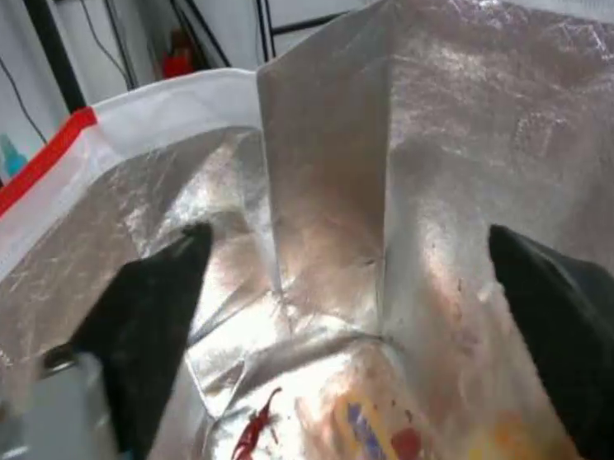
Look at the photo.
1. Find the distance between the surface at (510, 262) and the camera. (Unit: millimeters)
~118 millimeters
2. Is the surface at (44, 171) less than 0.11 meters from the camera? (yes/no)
no
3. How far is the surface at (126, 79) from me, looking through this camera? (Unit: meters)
~1.688 meters
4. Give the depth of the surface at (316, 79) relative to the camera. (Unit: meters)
~0.281 meters
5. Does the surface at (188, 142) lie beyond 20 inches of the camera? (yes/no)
no
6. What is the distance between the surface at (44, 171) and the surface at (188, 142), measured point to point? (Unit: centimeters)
~8.6 centimeters
